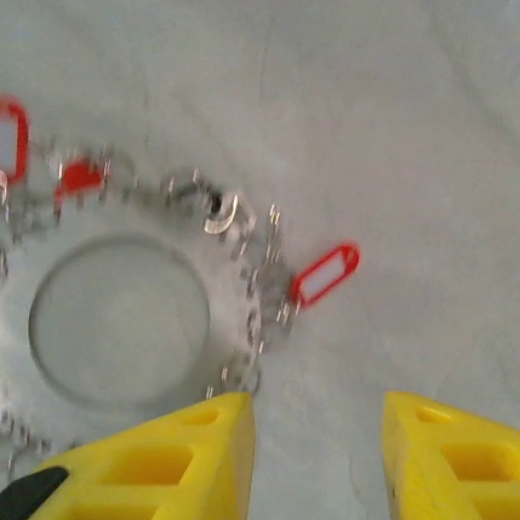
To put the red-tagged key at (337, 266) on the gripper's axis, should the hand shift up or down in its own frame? Shift down.
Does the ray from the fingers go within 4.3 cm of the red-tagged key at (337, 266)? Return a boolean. False
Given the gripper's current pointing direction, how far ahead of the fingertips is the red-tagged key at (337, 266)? 172 mm in the pointing direction.
